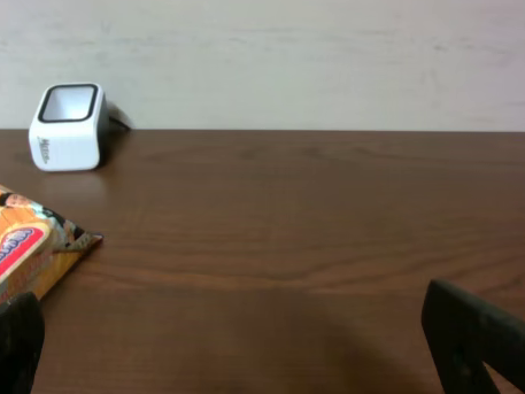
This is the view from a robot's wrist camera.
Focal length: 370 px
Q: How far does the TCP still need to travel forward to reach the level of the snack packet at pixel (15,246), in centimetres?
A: Estimated 16.9 centimetres.
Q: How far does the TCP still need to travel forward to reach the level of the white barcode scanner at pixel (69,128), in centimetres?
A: Estimated 38.0 centimetres.
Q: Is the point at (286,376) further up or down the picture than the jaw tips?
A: In the picture, the point at (286,376) appears further down.
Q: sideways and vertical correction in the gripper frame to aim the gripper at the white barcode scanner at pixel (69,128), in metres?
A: Move the gripper 0.198 metres left and 0.056 metres down.
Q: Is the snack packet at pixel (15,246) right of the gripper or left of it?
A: Left, no doubt.
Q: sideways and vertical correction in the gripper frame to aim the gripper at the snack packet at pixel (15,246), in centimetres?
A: The in-plane displacement from the gripper axis to the snack packet at pixel (15,246) amounts to 16.4 centimetres left and 9.1 centimetres down.
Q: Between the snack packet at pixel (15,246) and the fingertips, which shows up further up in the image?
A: In the image, the snack packet at pixel (15,246) appears further up.
